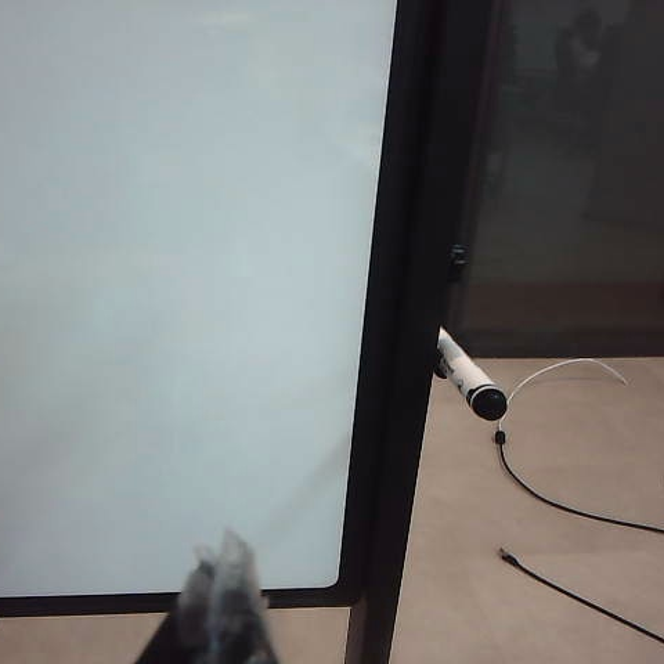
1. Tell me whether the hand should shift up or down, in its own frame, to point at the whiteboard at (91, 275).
The gripper should go down.
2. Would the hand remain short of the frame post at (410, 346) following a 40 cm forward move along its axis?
No.
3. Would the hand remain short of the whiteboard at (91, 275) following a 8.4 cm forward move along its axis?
Yes.
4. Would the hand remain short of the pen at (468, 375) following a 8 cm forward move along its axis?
Yes.
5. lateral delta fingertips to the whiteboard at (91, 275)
Roughly 8.5 cm to the left.
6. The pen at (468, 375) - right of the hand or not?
Yes.
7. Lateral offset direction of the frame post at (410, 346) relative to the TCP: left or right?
I'm going with right.
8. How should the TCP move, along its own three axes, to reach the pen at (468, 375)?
The fingertips will meet the pen at (468, 375) after a gripper-frame move of 9.3 cm to the right, 8.9 cm down and 17.7 cm forward.
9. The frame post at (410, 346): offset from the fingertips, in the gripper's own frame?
Move 7.1 cm to the right, 9.0 cm down and 20.4 cm forward.
